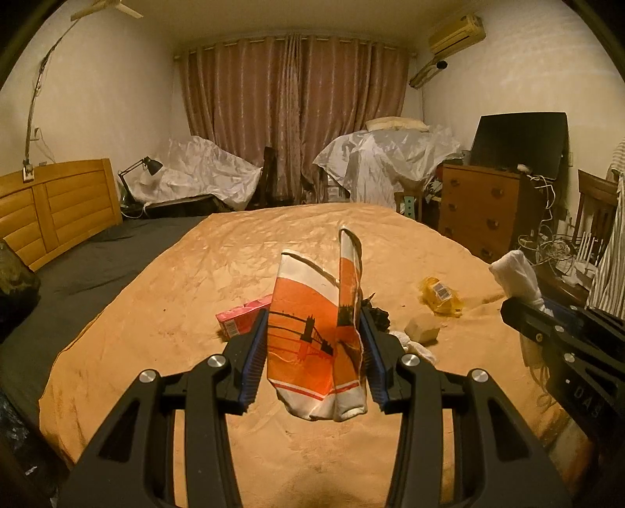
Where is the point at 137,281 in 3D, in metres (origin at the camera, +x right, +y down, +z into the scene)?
(-0.540, 0.072, 0.569)

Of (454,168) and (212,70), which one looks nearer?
(454,168)

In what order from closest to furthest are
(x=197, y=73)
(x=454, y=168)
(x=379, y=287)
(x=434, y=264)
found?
(x=379, y=287)
(x=434, y=264)
(x=454, y=168)
(x=197, y=73)

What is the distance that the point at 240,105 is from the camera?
215.4 cm

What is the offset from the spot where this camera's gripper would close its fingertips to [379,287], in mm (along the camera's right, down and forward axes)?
(146, 33, 403)

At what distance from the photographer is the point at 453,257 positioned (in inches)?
25.89

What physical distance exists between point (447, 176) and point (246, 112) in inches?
83.86

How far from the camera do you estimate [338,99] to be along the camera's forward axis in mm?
2281

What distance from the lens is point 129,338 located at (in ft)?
1.123

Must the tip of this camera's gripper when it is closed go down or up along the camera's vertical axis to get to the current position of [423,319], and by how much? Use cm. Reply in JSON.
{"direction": "down", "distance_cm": 6.7}

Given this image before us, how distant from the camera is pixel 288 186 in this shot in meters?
2.540

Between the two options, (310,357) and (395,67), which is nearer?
(310,357)

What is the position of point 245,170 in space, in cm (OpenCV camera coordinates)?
(-70.9, -87.8, 221.4)

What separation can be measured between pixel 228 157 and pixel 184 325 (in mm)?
2311

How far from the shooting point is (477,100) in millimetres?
1437

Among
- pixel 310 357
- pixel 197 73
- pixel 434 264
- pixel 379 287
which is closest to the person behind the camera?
pixel 310 357

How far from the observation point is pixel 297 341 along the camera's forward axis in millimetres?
89

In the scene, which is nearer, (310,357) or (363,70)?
(310,357)

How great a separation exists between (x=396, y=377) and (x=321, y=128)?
9.044 ft

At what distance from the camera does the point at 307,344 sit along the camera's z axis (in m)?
0.089

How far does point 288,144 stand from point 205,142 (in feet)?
2.931

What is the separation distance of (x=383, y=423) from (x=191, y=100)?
312.8 cm

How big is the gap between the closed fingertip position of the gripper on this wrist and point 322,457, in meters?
0.186

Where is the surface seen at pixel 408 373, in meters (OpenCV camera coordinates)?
(0.027, 0.034, 0.060)

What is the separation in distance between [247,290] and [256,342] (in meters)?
0.486

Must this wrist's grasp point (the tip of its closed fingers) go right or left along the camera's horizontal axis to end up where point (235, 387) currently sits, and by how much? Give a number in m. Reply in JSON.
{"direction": "left", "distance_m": 0.023}

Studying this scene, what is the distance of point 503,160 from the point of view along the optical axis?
1212mm
